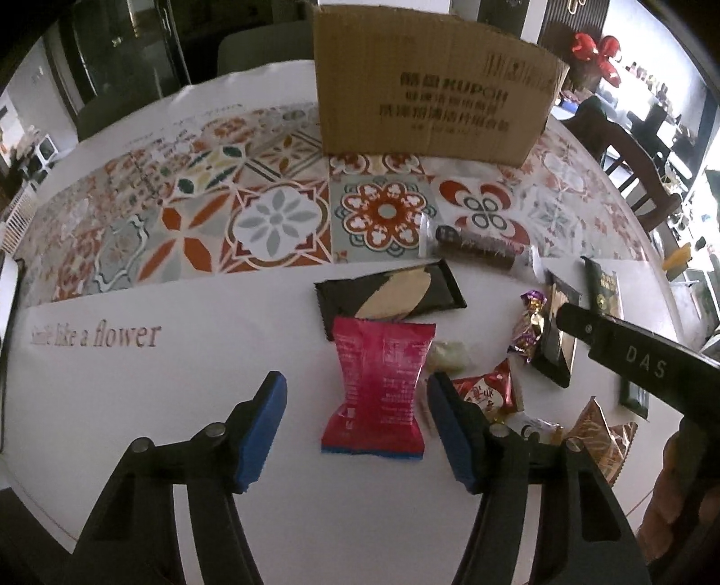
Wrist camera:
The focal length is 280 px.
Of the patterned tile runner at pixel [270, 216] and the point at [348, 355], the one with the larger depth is the patterned tile runner at pixel [270, 216].
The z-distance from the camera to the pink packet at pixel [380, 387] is 5 inches.
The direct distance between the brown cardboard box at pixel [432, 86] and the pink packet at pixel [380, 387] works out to 9 inches.
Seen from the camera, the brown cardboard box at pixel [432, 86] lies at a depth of 7 inches.
